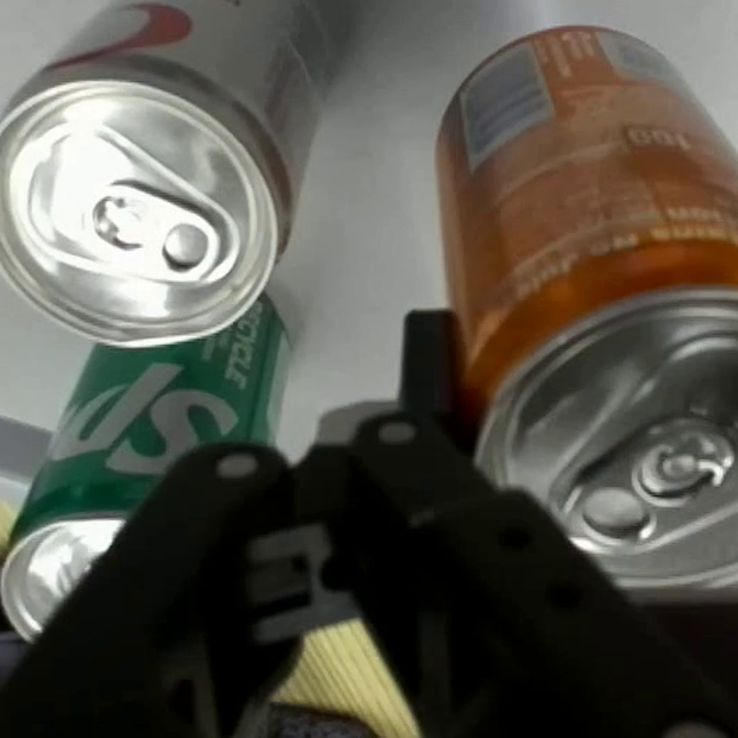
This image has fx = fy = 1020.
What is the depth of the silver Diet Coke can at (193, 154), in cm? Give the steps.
True size ~ 5.0 cm
Endpoints: (33, 76), (294, 203)
Size in the image = sqrt((294 - 33)**2 + (203 - 76)**2) = 290 px
Depth = focal length * true size / size in the image = 1020 * 5.0 / 290 = 17.6 cm
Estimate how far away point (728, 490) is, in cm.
14.0
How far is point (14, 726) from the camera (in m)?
0.080
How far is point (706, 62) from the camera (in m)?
0.281
